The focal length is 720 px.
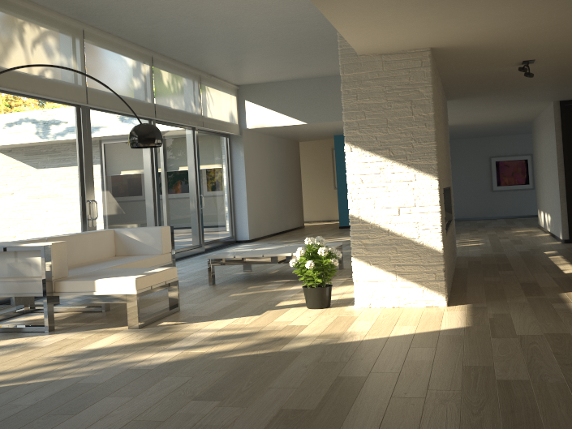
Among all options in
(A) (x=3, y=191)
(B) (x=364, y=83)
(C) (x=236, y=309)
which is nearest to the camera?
(B) (x=364, y=83)

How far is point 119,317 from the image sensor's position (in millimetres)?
5837

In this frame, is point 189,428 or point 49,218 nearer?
point 189,428

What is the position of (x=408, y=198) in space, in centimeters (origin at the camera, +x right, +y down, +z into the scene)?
(93, -12, 548)

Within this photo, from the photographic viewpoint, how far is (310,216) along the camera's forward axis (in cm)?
2103

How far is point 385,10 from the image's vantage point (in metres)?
4.15

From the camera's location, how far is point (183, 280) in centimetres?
822

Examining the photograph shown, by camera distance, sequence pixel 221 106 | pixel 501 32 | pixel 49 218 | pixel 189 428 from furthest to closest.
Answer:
pixel 221 106, pixel 49 218, pixel 501 32, pixel 189 428

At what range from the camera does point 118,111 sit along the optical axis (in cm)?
901

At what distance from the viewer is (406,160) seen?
5.47 meters

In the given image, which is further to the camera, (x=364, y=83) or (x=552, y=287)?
(x=552, y=287)

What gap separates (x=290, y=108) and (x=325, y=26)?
438 centimetres

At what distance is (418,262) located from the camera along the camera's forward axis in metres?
5.48

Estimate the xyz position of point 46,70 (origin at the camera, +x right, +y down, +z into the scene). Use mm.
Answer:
(-2537, -1530, 7507)

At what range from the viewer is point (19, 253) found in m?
5.47

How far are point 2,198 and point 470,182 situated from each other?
1259 centimetres

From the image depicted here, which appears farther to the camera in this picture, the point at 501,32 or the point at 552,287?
the point at 552,287

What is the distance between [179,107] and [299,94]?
3.23m

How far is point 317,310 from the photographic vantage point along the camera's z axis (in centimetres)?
564

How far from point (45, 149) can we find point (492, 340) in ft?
17.0

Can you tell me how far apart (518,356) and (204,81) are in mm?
9187

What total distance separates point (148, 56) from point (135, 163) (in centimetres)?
158

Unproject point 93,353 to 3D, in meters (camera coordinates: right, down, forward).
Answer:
(-1.20, 0.86, 4.51)
